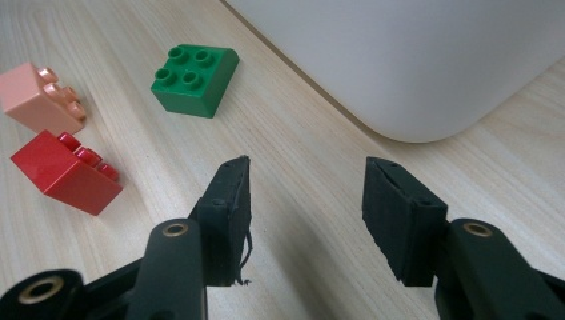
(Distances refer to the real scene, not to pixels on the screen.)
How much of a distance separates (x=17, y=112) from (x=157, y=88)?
0.232 feet

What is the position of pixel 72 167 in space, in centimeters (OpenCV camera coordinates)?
(-8.9, 0.3, 12.3)

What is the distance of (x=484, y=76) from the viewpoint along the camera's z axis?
0.099m

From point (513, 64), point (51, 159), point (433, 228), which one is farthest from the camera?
point (51, 159)

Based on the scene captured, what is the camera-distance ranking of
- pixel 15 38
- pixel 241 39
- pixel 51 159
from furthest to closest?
pixel 15 38 > pixel 241 39 > pixel 51 159

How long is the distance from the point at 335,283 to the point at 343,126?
78mm

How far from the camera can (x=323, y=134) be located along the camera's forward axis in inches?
5.98

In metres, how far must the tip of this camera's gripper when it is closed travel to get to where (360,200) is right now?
0.036

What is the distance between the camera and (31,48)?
219mm

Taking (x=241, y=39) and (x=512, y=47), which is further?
(x=241, y=39)

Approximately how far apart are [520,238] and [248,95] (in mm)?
147

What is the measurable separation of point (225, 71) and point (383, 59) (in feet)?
0.325

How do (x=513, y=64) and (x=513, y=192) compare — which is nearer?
(x=513, y=64)

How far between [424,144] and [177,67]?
5.43 inches

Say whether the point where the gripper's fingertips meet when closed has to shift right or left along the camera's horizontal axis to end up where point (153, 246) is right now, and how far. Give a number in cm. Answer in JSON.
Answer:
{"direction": "left", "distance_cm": 3.6}

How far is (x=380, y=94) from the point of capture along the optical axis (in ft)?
0.377

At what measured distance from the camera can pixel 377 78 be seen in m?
0.109

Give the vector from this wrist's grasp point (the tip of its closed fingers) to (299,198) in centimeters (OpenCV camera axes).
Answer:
(-0.1, 0.9, 2.5)

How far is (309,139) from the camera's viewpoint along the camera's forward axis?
152 mm

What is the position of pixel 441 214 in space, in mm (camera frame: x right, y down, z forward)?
(38, 13, 68)

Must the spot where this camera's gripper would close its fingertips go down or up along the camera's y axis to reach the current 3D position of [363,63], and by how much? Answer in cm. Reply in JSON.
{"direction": "up", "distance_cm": 4.6}

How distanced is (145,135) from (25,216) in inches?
2.86

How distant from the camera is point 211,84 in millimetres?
156

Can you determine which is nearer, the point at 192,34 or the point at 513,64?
the point at 513,64

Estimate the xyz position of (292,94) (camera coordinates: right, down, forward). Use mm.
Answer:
(6, -39, 167)

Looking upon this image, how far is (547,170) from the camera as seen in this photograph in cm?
13.0

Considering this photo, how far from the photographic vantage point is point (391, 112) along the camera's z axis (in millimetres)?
118
